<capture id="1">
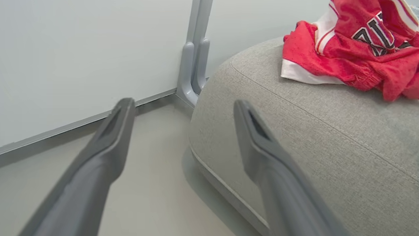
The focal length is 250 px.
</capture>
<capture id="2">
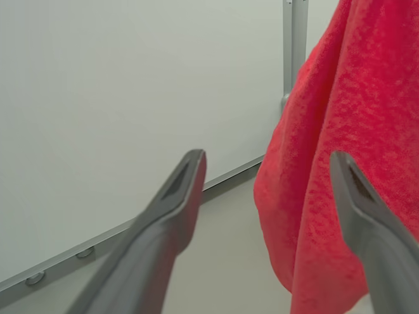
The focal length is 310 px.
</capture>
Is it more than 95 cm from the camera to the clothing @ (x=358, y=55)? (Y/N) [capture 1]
N.
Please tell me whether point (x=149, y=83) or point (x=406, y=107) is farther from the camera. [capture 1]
point (x=149, y=83)
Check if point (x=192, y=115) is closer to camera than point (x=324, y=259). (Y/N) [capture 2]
N.
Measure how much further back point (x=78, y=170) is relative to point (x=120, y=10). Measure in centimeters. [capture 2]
9.1
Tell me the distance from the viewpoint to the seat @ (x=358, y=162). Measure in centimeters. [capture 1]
34.9
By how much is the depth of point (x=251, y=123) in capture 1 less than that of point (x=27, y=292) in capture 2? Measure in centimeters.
60.0
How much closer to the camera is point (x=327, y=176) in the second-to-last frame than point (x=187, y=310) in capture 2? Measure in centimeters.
24.2
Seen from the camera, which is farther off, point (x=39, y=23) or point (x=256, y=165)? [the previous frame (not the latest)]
point (x=39, y=23)
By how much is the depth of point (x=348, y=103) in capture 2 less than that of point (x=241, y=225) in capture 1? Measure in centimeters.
46.6
